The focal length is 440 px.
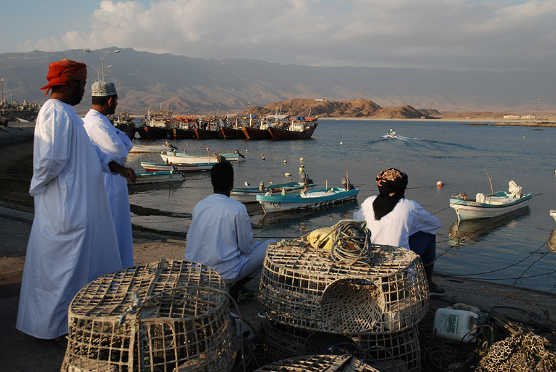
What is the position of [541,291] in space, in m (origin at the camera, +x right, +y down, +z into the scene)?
(3.18, 1.28, 5.29)

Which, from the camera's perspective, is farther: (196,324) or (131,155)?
(131,155)

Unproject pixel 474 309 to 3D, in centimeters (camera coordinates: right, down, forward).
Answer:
(153, 96, 341)

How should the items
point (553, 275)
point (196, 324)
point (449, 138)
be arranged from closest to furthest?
point (196, 324) < point (553, 275) < point (449, 138)

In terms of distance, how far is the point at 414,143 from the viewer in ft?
184

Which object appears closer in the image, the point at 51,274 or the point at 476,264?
the point at 51,274

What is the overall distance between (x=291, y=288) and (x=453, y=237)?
10.9m

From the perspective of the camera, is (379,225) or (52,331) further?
(379,225)

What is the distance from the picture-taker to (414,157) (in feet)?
130

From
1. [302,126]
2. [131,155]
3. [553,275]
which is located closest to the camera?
[553,275]

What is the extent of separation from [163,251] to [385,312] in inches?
155

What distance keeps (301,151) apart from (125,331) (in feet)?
134

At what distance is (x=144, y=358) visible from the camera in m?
1.95

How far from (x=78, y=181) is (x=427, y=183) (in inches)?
898

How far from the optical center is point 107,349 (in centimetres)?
223

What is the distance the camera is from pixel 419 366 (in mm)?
2746

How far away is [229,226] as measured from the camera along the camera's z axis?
3504 mm

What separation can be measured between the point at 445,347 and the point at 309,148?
42708 mm

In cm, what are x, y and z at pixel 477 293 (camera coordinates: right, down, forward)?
(210, 113, 463)

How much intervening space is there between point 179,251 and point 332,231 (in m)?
3.30

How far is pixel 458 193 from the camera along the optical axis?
68.1 feet

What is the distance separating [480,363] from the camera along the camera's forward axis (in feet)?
8.77

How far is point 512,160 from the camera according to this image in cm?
3659
